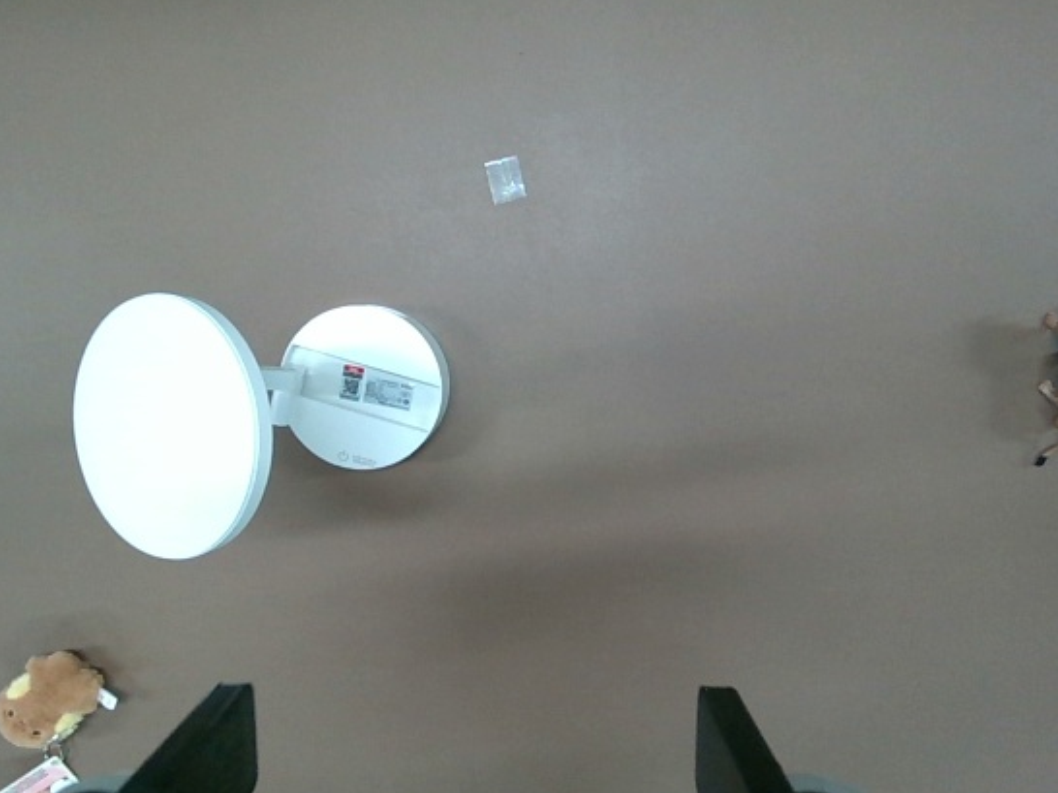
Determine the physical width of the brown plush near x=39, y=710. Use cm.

About 8.0 cm, judging by the image.

